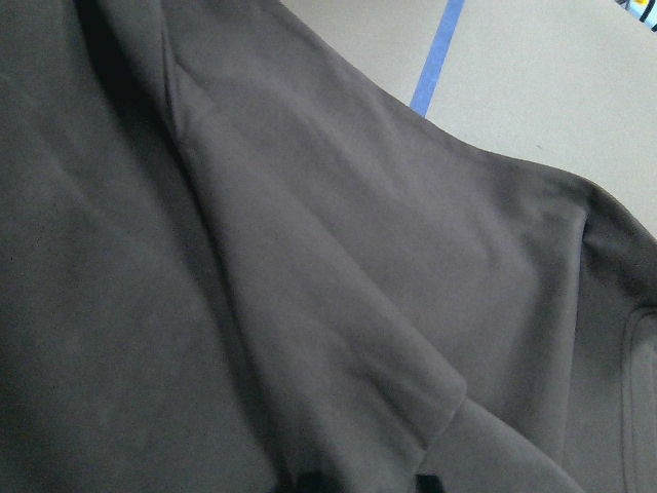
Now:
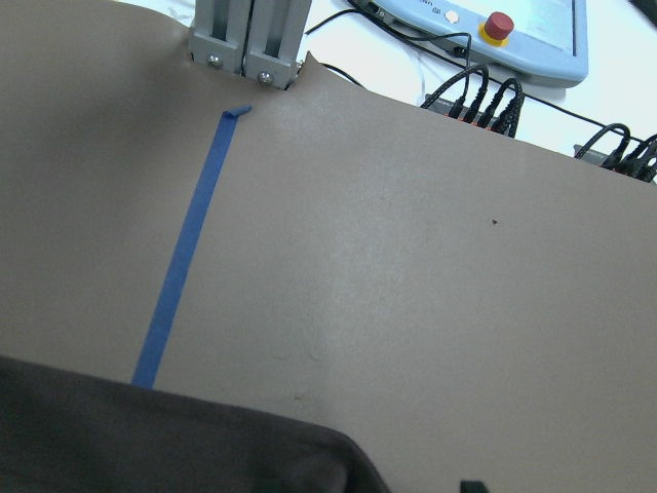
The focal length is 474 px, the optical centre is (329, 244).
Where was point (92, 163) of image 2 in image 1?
out of view
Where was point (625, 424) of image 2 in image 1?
out of view
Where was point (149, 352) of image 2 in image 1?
[421, 91]
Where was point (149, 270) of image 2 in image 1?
[420, 32]
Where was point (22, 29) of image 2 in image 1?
out of view
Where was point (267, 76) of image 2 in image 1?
out of view
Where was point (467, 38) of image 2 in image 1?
out of view
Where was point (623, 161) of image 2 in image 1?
out of view
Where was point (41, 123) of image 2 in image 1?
out of view
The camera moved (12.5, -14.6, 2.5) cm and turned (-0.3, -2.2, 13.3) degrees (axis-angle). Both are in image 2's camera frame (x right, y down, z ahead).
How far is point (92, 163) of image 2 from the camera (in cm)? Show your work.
Match in image 1: out of view, so can't triangulate
Depth by eye ≈ 25.9 cm
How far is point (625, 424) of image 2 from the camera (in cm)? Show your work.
Match in image 1: out of view, so can't triangulate
Depth by eye ≈ 28.5 cm
